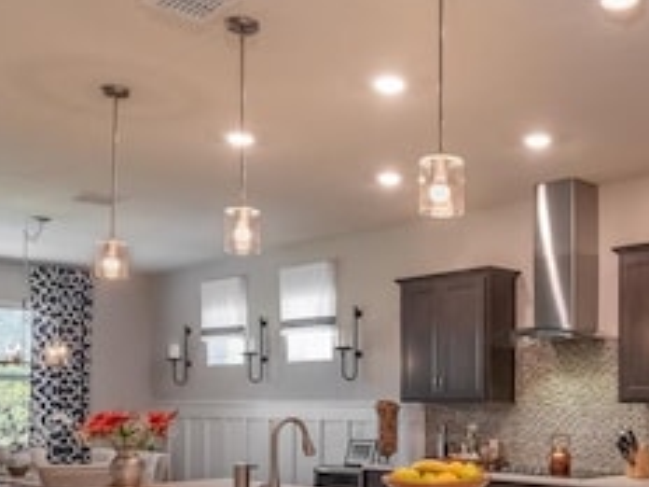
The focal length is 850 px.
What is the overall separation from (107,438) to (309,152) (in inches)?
78.5

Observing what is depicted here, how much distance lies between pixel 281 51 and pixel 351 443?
13.1ft

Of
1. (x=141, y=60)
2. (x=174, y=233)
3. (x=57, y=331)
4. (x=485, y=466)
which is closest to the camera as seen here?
(x=141, y=60)

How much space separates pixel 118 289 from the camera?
983 cm

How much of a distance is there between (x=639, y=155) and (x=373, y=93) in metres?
1.73

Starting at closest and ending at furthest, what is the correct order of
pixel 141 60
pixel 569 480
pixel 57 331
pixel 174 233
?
pixel 141 60, pixel 569 480, pixel 174 233, pixel 57 331

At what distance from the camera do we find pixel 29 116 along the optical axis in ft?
15.4

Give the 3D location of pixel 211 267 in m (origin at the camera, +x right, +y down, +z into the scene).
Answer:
(-1.10, 0.29, 9.16)

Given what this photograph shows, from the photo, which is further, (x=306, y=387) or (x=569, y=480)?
(x=306, y=387)

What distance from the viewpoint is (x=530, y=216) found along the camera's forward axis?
19.3 feet

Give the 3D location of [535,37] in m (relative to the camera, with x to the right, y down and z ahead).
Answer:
(0.82, -0.78, 3.32)

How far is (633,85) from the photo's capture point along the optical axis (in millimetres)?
3735

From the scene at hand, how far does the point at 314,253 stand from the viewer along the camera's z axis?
25.7 ft

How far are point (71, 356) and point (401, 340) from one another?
423 centimetres

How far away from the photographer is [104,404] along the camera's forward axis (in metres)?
9.45

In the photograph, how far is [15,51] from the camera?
3.88 metres

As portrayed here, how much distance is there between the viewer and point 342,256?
7.51 metres

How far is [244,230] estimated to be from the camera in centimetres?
346

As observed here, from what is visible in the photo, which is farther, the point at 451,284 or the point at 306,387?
the point at 306,387

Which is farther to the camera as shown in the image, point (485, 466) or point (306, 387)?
point (306, 387)

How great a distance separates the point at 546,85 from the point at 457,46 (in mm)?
578

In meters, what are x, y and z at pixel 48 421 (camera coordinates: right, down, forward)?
(-2.68, 1.82, 8.96)

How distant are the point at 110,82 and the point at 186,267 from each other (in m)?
5.42
